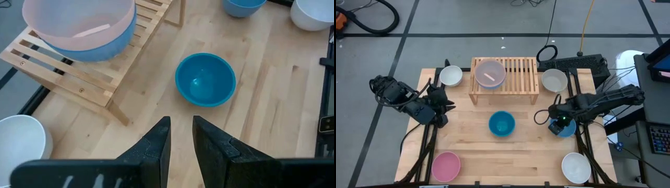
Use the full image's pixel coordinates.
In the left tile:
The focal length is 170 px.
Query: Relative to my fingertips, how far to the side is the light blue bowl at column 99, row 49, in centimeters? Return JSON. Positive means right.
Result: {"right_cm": -12.1}
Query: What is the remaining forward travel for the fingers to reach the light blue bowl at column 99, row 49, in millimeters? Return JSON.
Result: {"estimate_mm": 180}
